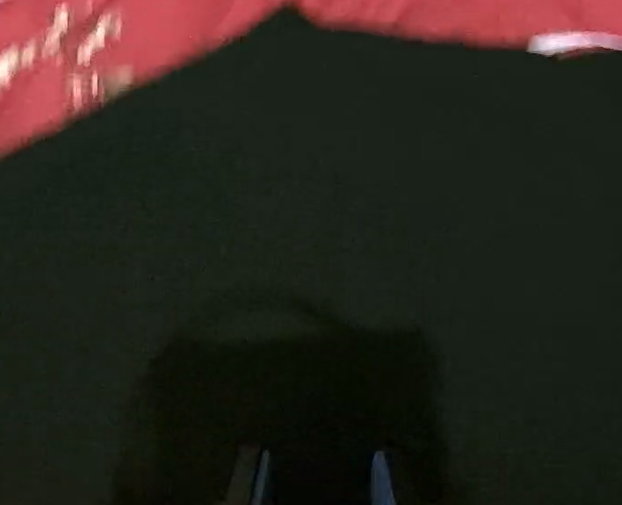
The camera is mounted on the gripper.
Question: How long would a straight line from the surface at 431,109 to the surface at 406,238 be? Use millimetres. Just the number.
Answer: 51

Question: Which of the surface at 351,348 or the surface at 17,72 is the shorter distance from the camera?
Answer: surface at 351,348

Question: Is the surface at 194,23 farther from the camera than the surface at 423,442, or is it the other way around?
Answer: surface at 194,23

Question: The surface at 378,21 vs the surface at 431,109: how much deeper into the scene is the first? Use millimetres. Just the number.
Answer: 42

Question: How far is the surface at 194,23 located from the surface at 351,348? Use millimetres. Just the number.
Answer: 203

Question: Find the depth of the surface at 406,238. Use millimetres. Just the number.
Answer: 175

